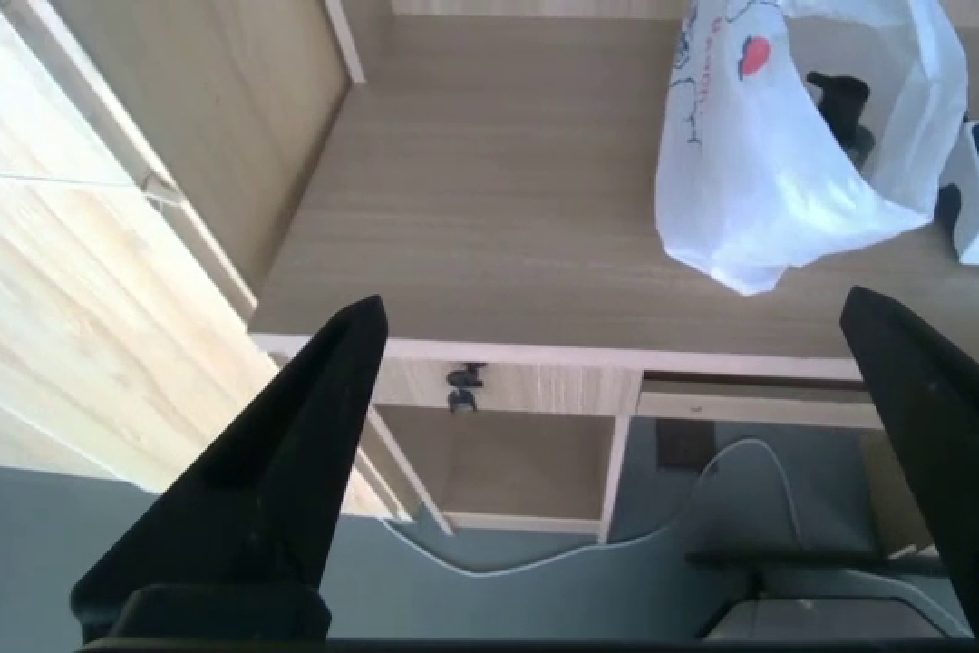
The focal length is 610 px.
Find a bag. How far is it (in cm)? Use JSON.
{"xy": [767, 198], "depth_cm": 38.8}
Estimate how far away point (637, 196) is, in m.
0.55
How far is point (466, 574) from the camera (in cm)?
104.3
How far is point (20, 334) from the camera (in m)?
0.60
